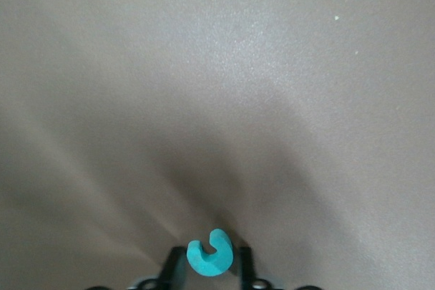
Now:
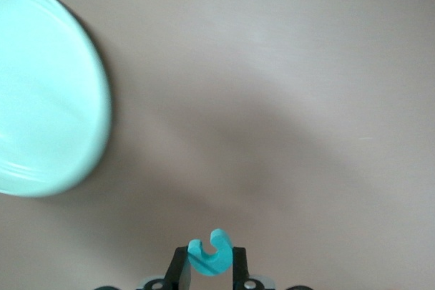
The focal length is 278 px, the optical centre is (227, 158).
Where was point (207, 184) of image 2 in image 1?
[18, 52]
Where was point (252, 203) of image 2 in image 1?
[103, 112]
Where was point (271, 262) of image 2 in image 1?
[122, 239]
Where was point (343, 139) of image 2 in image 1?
[290, 14]
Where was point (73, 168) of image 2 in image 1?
out of view
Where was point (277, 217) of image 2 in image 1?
[145, 149]
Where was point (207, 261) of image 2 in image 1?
moved
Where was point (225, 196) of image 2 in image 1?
[51, 86]
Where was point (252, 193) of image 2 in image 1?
[106, 90]
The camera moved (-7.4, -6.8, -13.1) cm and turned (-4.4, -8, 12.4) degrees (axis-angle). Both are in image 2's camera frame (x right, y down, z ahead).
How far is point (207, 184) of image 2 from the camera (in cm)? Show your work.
In image 1: (18, 52)
Lens distortion: small
Corrected for the turn = (18, 52) rotated by (4.4, 8, -12.4) degrees = (51, 79)
Shift in x = 51 - 207 = -156 px
Pixels from centre = 51 - 227 = -176 px
Depth = (focal length · move right - pixels from centre · move ahead) / shift = (278 · (-7.4) - (-176) · (-13.1)) / (-156) = (-2057.2 - 2305.6) / (-156) = -4362.8 / (-156) = 28.0 cm
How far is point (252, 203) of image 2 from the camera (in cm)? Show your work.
In image 1: (103, 112)
Lens distortion: small
Corrected for the turn = (103, 112) rotated by (4.4, 8, -12.4) degrees = (137, 116)
Shift in x = 137 - 252 = -115 px
Pixels from centre = 137 - 227 = -90 px
Depth = (focal length · move right - pixels from centre · move ahead) / shift = (278 · (-7.4) - (-90) · (-13.1)) / (-115) = (-2057.2 - 1179) / (-115) = -3236.2 / (-115) = 28.1 cm
